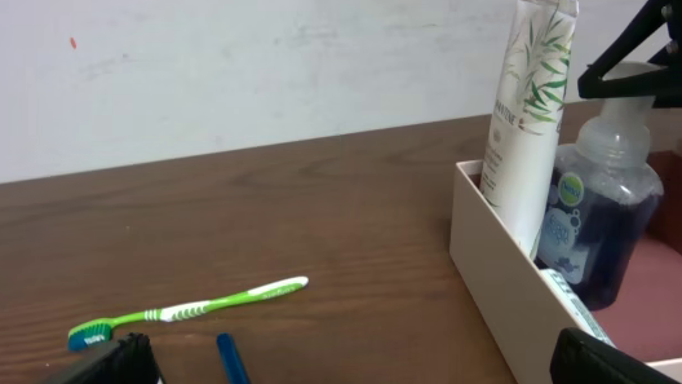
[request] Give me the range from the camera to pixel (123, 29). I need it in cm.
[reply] 51.2 cm.
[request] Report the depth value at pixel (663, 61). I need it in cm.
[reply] 25.0 cm.
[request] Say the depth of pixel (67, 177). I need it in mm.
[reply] 570 mm.
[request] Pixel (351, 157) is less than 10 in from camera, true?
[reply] No.
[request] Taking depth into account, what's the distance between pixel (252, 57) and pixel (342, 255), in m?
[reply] 0.310 m.
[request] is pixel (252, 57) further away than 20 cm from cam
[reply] Yes.
